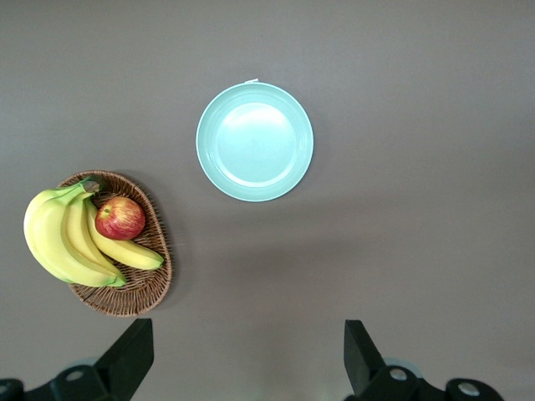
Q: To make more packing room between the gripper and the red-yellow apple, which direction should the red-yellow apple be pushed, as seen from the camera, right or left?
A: left
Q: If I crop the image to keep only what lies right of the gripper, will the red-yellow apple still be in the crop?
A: no
